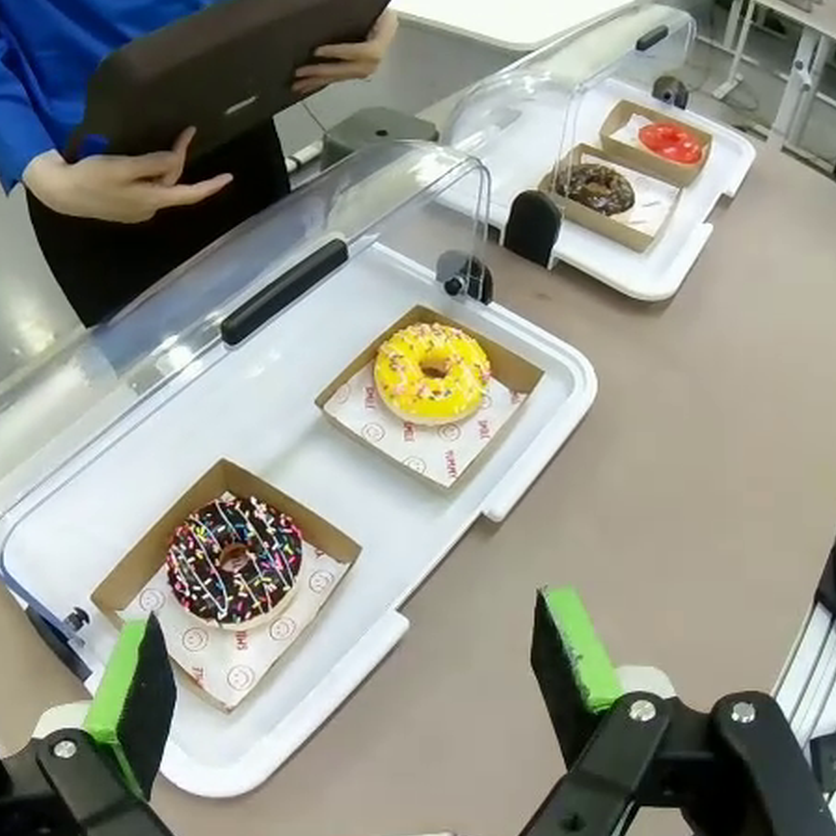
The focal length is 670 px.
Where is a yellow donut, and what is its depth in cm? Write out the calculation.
Pixel: (431, 365)
Endpoints: (375, 374), (490, 374)
Span in the image = 490 − 375 = 115 px
Physical span ≈ 9.3 cm
Distance = focal length × physical span ÷ span in the image = 670 × 9.3 ÷ 115 = 54.2 cm
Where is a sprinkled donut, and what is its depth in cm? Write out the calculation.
Pixel: (233, 561)
Endpoints: (205, 618), (262, 503)
Span in the image = √((262 − 205)² + (618 − 503)²) = 128 px
Physical span ≈ 8.8 cm
Distance = focal length × physical span ÷ span in the image = 670 × 8.8 ÷ 128 = 46.1 cm
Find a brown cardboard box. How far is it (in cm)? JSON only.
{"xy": [680, 174], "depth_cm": 71.9}
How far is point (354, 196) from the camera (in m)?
0.437
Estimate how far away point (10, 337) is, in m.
1.937
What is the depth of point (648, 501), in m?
0.492
